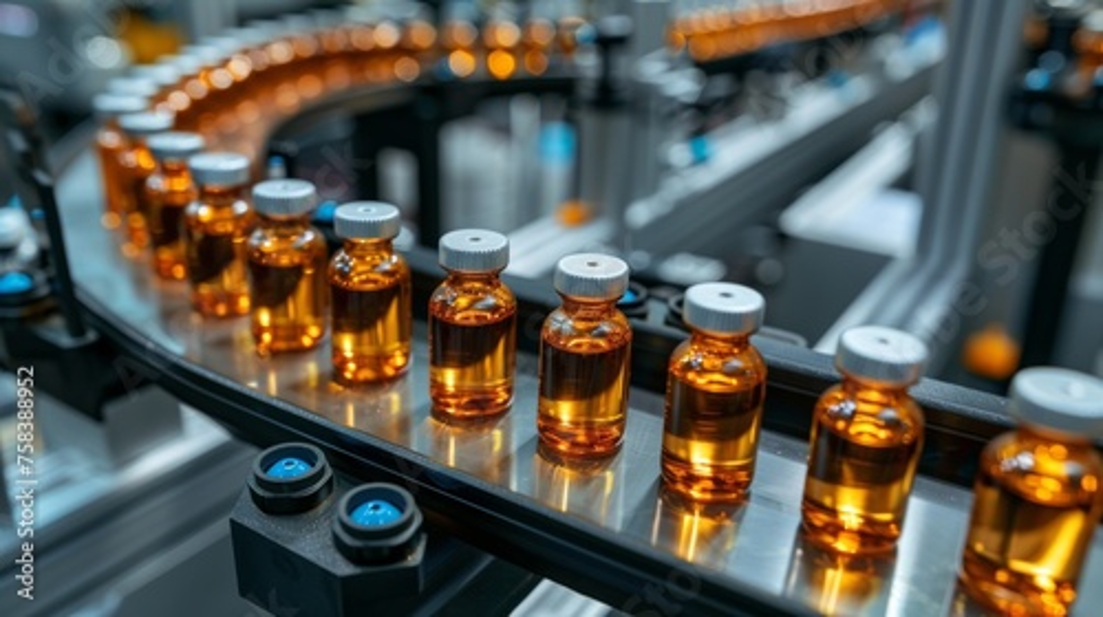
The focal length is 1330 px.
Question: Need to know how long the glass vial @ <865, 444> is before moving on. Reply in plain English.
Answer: The true length of the glass vial @ <865, 444>, not its pixel size, is 0.052 metres.

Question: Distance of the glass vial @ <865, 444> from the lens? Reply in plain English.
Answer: From the lens, the glass vial @ <865, 444> is about 0.301 metres away.

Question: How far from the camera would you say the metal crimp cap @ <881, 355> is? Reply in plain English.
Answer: The distance from the camera to the metal crimp cap @ <881, 355> comes out to 0.292 metres.

